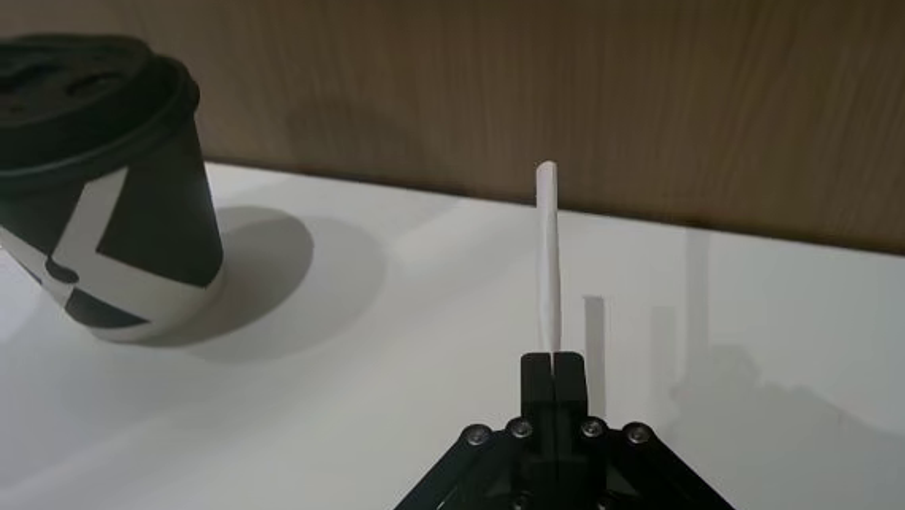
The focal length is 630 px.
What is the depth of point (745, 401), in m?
0.238
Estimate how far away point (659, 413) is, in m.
0.234
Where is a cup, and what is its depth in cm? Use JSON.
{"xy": [107, 215], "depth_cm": 21.5}
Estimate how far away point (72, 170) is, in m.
0.198
